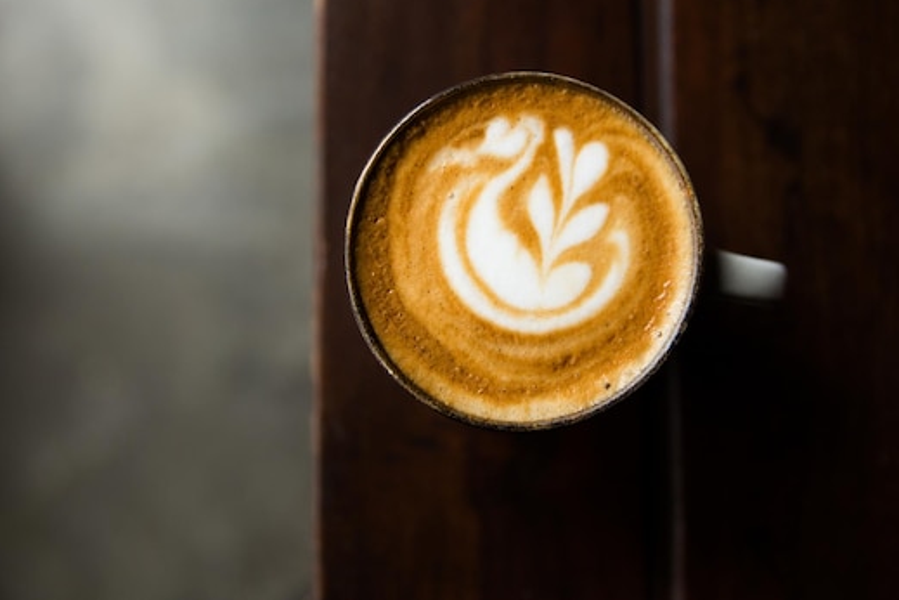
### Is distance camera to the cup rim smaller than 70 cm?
Yep

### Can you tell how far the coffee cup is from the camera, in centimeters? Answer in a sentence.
The estimated depth of the coffee cup from the camera is 31.9 cm.

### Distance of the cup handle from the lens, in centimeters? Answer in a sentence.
Measured from the camera, the cup handle is 36.2 cm away.

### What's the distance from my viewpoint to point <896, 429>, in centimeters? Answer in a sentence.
Point <896, 429> lies at roughly 36.7 cm from the camera.

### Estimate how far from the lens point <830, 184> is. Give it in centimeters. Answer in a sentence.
Measured from the camera, point <830, 184> is 36.8 cm away.

